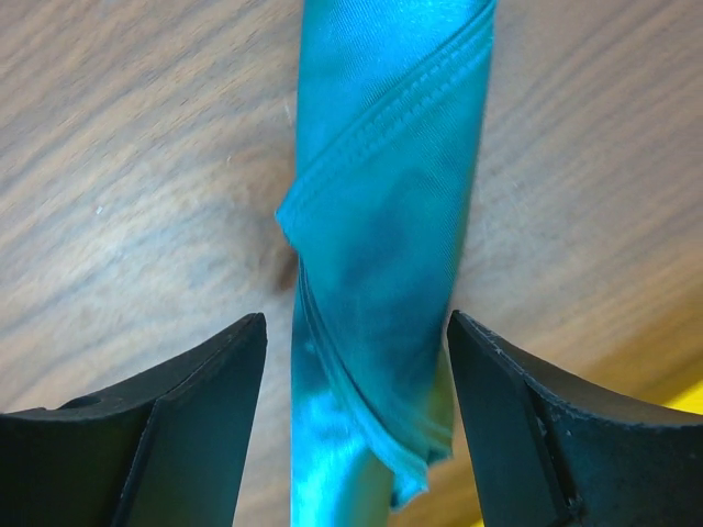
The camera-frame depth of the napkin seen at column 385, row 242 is 5 in.
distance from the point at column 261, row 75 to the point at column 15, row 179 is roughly 4 in
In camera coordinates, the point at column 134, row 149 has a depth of 6 in.
